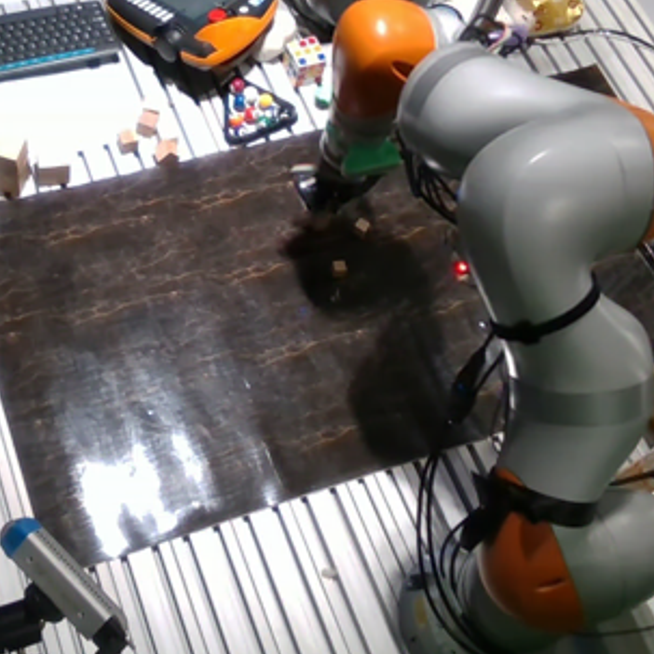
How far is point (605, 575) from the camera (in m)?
0.947
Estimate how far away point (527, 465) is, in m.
0.951
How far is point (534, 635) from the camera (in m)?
0.972
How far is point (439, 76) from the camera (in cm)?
102.0
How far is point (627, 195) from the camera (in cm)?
84.6
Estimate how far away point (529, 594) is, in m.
0.955
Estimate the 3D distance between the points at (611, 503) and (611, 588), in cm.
8.9
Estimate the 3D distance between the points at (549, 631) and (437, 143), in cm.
50.3
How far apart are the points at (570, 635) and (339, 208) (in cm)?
77.5
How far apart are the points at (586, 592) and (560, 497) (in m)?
0.100
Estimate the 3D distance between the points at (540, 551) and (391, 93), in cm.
56.8
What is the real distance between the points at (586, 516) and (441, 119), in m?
0.419
